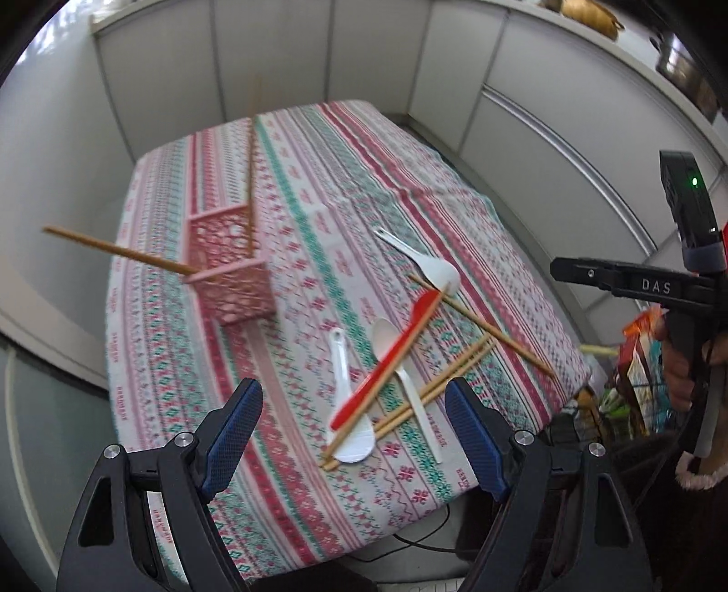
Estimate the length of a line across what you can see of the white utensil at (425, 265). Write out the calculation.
Real size ≈ 12.6 cm
Endpoints: (377, 236), (459, 285)
Size in pixels = √((459 − 377)² + (285 − 236)²) = 96 px
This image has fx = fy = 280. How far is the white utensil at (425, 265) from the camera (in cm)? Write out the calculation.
Distance from the camera = focal length × real size / size in pixels = 280 × 12.6 / 96 = 36.8 cm
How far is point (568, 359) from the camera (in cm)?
31.0
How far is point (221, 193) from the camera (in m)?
0.386
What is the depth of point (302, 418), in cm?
25.1
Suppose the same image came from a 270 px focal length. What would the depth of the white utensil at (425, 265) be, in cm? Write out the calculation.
Distance from the camera = focal length × real size / size in pixels = 270 × 12.6 / 96 = 35.4 cm
